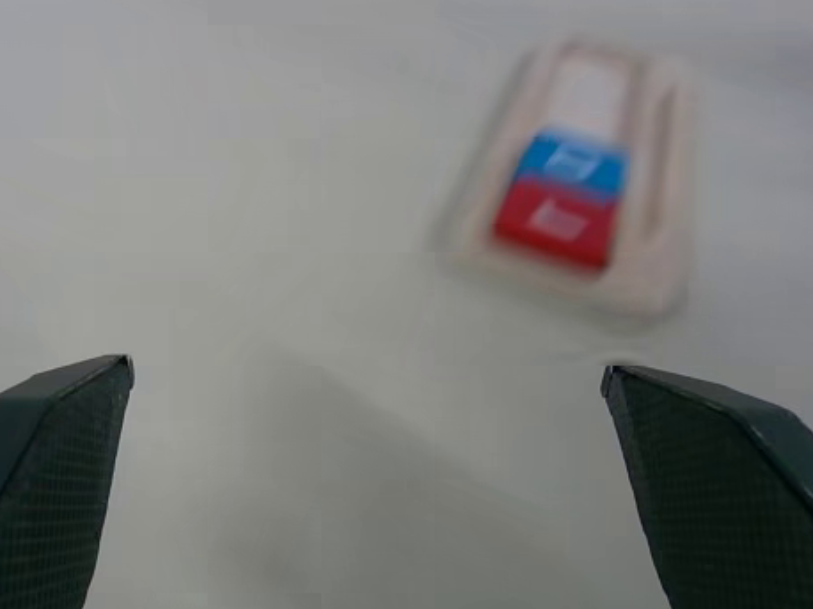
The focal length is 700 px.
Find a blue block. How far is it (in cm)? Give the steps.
Position in the image: (588, 164)
Edges: (526, 151), (625, 177)
Apparent size = √((625 - 526)² + (177 - 151)²) = 102 px
True size ≈ 3.1 cm
Distance from the camera = focal length × true size / apparent size = 700 × 3.1 / 102 = 21.3 cm
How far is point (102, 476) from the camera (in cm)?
9.0
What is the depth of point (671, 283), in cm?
19.2
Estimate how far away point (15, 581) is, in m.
0.06
